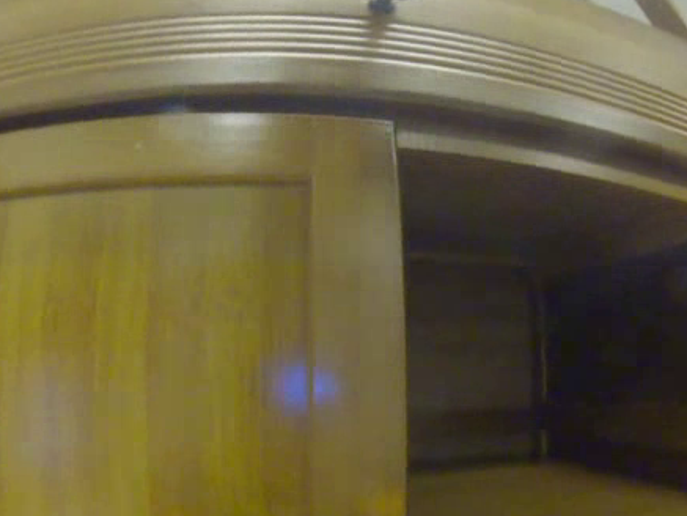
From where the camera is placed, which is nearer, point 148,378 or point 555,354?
point 148,378

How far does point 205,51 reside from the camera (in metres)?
0.212

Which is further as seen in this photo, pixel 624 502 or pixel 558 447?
pixel 558 447

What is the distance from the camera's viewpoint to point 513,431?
0.565 m

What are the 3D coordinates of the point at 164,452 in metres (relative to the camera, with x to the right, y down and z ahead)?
(-0.064, 0.075, 0.155)

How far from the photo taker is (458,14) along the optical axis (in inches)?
9.89

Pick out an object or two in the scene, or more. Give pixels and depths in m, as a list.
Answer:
- cabinet (304, 49): 0.221 m

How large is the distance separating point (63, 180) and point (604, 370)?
0.506 m

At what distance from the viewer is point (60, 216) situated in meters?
0.174

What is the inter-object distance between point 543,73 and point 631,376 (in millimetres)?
343

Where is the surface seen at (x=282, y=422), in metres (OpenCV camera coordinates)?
(-0.022, 0.065, 0.166)

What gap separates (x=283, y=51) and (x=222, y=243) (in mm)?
113

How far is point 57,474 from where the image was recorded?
14.4cm

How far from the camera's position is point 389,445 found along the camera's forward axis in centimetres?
16.8

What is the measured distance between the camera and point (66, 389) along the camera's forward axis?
6.10 inches

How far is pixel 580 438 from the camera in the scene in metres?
0.482

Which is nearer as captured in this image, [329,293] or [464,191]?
[329,293]

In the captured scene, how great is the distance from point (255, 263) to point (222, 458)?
0.081 m
